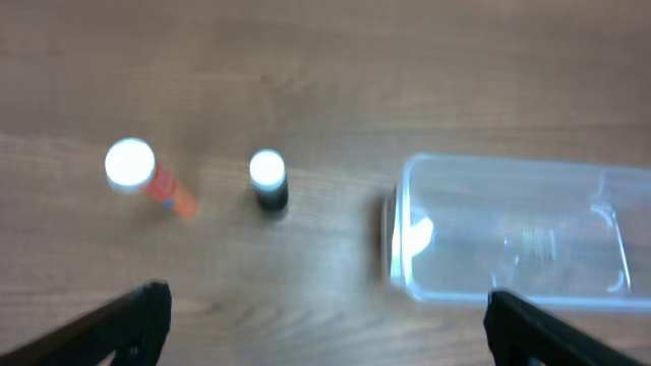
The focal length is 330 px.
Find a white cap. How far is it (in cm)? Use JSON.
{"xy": [129, 163], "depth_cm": 24.7}
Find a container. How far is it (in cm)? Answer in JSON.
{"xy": [527, 227], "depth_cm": 40.2}
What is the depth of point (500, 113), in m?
0.448
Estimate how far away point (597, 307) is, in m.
0.379
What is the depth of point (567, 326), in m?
0.069
